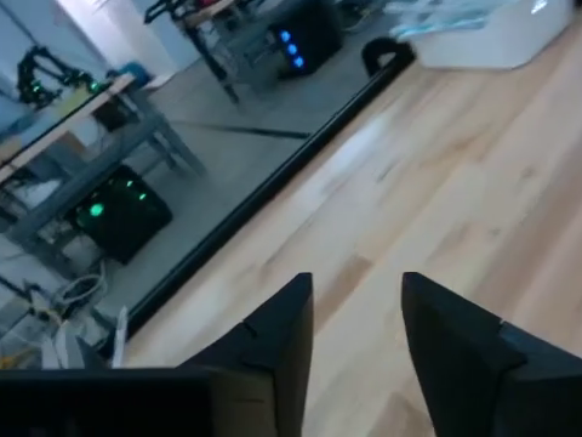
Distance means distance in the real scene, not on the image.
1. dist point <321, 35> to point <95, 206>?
Roughly 2.50 m.
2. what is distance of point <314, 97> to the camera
Roughly 3.25 m.
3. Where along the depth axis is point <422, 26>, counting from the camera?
Roughly 0.57 m.
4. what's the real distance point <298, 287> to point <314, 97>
Roughly 3.32 m.
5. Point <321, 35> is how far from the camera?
Roughly 3.68 m.
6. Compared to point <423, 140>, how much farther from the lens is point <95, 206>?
Roughly 2.11 m.
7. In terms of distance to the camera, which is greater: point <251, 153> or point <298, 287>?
Point <251, 153>.
